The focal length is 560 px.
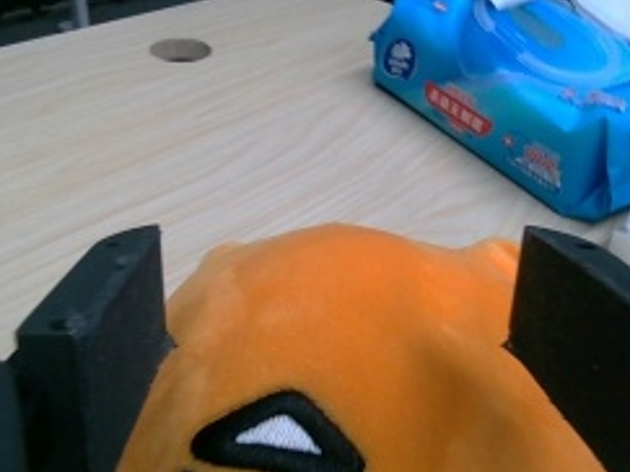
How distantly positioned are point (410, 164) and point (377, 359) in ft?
0.89

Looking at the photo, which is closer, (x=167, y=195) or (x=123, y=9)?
(x=167, y=195)

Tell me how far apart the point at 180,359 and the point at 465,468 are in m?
0.05

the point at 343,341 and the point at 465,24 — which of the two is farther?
the point at 465,24

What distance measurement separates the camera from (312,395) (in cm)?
8.6

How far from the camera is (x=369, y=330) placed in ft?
0.31

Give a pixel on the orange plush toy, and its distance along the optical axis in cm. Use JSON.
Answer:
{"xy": [351, 382], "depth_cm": 9.0}

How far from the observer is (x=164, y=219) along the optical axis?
0.948ft

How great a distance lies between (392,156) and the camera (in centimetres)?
35.8

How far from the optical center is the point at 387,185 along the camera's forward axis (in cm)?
33.3

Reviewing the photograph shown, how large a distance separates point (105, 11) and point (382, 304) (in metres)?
2.35

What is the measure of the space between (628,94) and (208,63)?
0.945 feet

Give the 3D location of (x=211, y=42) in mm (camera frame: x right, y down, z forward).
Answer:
(-87, -162, 466)

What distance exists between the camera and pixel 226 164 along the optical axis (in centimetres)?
33.2

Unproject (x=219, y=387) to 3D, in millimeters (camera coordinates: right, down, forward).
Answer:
(-15, 24, 87)

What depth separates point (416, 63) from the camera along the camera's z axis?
383 mm

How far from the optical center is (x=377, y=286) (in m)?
0.11

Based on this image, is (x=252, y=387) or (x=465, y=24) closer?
(x=252, y=387)
